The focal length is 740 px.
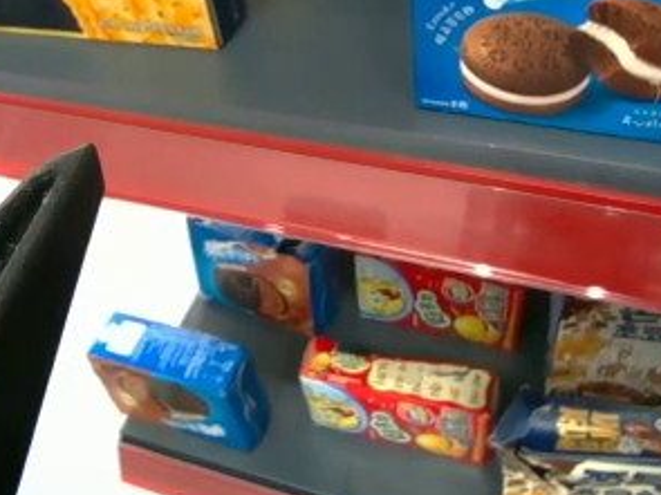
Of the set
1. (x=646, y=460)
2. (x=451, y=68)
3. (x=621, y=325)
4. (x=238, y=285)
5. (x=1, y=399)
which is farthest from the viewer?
(x=238, y=285)

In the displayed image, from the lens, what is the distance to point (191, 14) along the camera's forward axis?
1.069ft

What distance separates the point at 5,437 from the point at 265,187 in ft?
0.74

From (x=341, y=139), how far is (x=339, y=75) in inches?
1.49

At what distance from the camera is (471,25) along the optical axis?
0.26m

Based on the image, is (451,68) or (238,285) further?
(238,285)

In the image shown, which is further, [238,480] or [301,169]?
[238,480]

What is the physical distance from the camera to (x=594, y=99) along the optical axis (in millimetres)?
261

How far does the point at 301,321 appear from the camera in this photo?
0.72m

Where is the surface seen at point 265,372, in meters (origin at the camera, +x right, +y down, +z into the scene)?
(-0.061, 0.118, 0.698)

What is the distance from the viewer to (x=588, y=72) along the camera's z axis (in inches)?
9.98

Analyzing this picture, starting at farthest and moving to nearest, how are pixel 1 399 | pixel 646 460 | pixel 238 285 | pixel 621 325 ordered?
pixel 238 285 > pixel 621 325 > pixel 646 460 > pixel 1 399

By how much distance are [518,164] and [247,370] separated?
408mm

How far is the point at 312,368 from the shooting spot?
0.61 meters

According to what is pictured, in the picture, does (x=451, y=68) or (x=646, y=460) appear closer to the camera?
(x=451, y=68)

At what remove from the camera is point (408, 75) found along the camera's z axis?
0.31 meters

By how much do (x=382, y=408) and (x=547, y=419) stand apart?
0.526ft

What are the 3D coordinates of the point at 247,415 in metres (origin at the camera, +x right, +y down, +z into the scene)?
(-0.071, 0.145, 0.637)

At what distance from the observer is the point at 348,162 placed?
0.953ft

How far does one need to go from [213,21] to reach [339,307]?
449mm

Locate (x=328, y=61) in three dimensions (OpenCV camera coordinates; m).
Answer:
(-0.001, -0.082, 0.320)

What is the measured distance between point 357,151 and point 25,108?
16.2cm

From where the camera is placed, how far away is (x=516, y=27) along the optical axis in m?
0.25
